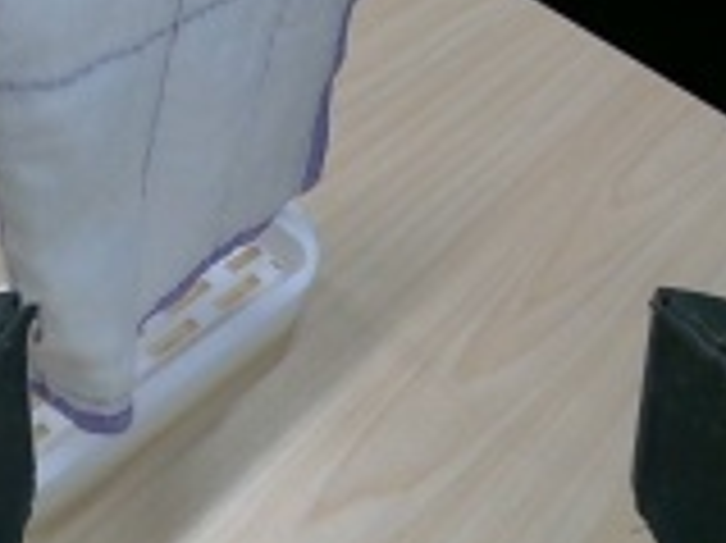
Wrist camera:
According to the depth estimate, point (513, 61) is 521 mm from the camera.
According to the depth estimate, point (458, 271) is 395 mm from the camera.
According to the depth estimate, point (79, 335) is 202 mm from the camera.
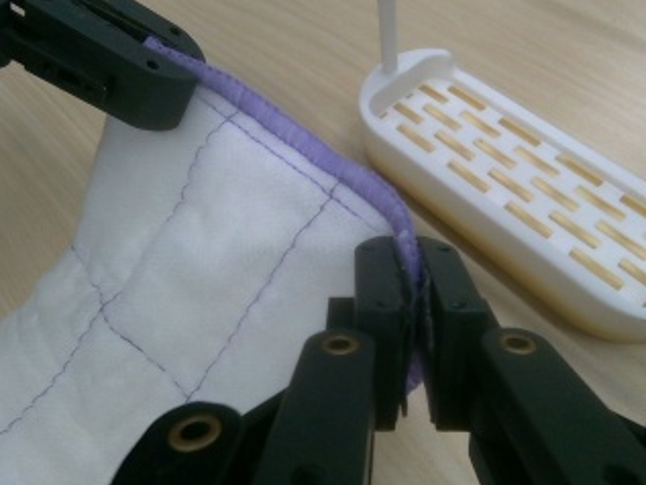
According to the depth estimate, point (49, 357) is 182 mm from the camera.
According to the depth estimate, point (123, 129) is 156 mm from the camera.
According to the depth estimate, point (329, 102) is 237 mm from the camera.
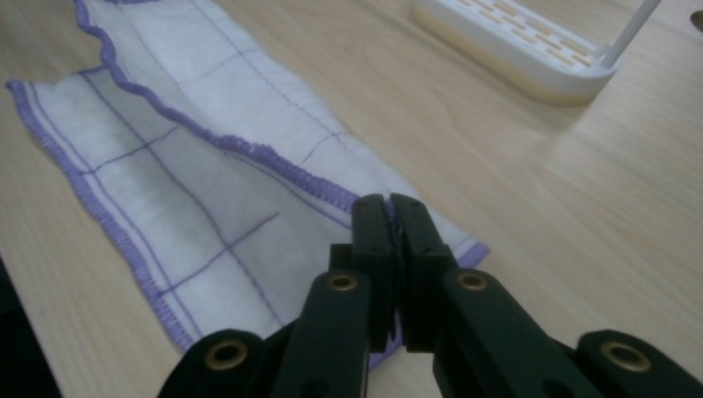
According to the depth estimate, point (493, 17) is 284 mm from the camera.
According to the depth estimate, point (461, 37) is 271 mm from the camera.
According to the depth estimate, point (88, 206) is 194 mm from the camera.
